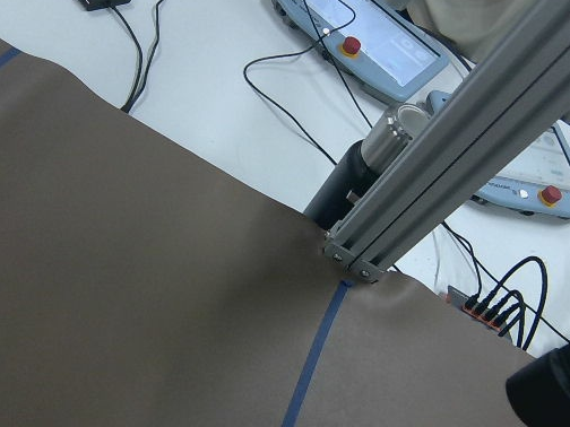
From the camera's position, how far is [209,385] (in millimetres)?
418

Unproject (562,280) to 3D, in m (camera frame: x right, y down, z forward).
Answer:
(0.437, 0.106, 0.819)

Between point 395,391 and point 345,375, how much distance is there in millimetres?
52

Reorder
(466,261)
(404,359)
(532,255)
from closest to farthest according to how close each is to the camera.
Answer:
(404,359) < (466,261) < (532,255)

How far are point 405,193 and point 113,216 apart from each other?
0.256m

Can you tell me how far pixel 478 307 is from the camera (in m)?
0.682

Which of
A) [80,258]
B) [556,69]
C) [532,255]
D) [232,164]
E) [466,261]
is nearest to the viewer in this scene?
[556,69]

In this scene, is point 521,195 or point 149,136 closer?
point 149,136

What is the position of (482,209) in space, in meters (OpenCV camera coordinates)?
(0.317, -0.006, 0.842)

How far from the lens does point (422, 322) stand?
53.4cm

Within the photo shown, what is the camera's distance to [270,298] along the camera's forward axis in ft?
1.582

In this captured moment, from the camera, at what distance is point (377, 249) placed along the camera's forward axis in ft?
1.649

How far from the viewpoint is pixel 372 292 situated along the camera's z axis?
1.743 feet

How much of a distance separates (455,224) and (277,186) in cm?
29.5

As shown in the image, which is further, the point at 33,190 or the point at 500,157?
the point at 33,190

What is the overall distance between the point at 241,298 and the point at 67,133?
226 mm

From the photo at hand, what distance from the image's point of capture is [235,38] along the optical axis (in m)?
0.816

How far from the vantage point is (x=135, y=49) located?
2.376ft

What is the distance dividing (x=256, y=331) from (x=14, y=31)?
49.8 centimetres

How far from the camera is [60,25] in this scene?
0.696 meters

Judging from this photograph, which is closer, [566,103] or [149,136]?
[566,103]

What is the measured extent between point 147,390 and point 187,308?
75 mm

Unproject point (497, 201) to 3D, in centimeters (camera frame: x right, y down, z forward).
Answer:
(33.6, -1.9, 83.0)
